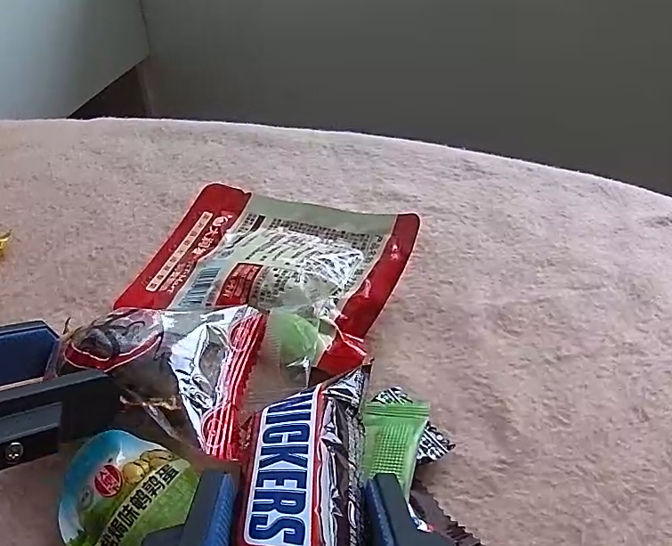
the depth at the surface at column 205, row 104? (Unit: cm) 82.0cm
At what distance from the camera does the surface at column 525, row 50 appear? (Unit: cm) 62.1cm
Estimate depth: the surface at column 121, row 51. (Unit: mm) 721mm
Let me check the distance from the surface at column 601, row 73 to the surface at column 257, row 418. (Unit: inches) 26.0in
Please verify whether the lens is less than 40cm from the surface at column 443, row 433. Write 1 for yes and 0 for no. 1
